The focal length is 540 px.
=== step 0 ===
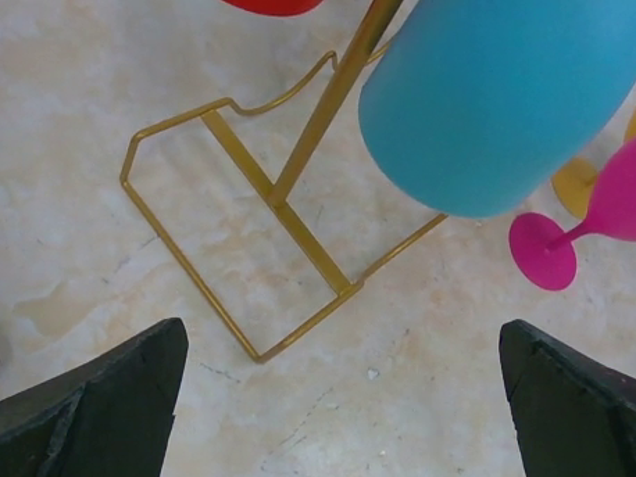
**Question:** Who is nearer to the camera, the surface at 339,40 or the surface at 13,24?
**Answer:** Between the surface at 339,40 and the surface at 13,24, the one closer to the camera is the surface at 13,24.

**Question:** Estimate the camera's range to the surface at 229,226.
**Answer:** Seen from the camera, the surface at 229,226 lies at a depth of 375 mm.

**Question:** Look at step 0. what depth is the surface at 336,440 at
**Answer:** The distance from the camera to the surface at 336,440 comes out to 339 mm.

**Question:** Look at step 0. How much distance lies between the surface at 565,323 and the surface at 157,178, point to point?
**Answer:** The distance from the surface at 565,323 to the surface at 157,178 is 347 mm.

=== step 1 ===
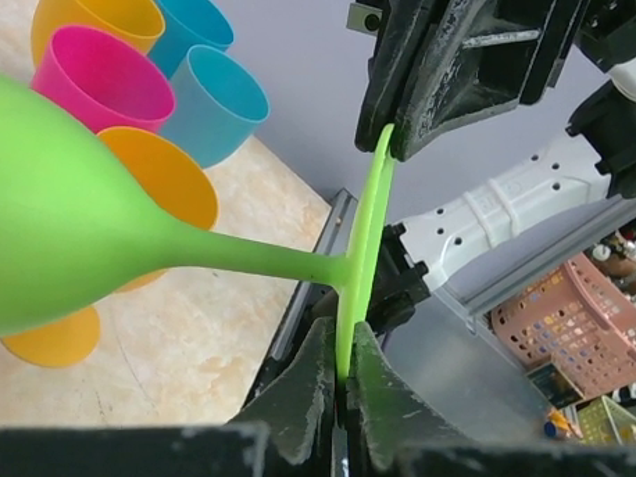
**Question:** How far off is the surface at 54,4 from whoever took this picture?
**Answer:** From the lens, the surface at 54,4 is about 389 mm away.

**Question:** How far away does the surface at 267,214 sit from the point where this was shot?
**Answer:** From where the picture was taken, the surface at 267,214 is about 685 mm away.

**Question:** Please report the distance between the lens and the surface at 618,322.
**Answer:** In this image, the depth of the surface at 618,322 is roughly 1017 mm.

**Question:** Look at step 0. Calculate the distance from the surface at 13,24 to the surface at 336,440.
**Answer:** The direct distance between the surface at 13,24 and the surface at 336,440 works out to 352 mm.

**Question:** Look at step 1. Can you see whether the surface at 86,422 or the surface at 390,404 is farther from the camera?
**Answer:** Comparing the surface at 390,404 and the surface at 86,422, the more distant object is the surface at 86,422.

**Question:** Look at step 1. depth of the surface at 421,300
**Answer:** Measured from the camera, the surface at 421,300 is 514 mm away.

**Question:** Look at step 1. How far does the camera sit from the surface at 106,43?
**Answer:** The surface at 106,43 has a depth from the camera of 380 mm.

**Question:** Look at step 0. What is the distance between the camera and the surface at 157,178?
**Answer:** Measured from the camera, the surface at 157,178 is 371 mm away.

